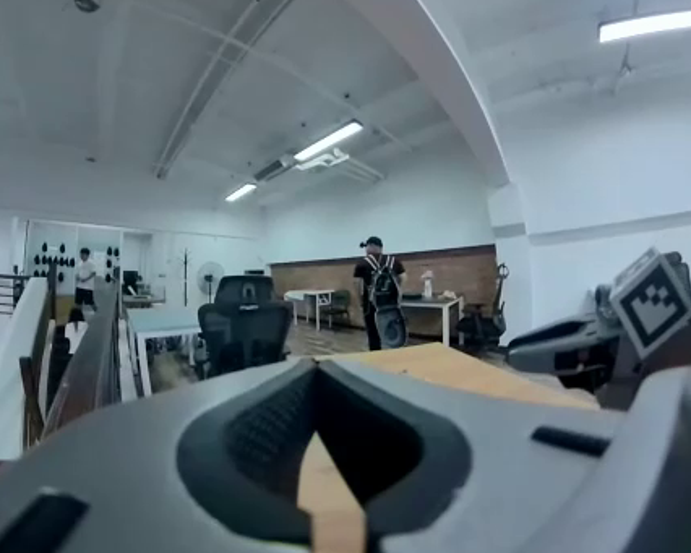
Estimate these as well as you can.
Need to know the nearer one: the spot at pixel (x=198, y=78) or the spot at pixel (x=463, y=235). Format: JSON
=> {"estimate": "spot at pixel (x=198, y=78)"}
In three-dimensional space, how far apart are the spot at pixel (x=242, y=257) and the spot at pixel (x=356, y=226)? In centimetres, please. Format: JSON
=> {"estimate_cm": 274}
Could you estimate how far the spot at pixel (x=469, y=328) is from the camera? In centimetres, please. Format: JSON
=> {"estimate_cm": 285}
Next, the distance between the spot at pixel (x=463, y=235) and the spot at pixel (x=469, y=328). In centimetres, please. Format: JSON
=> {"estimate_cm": 138}
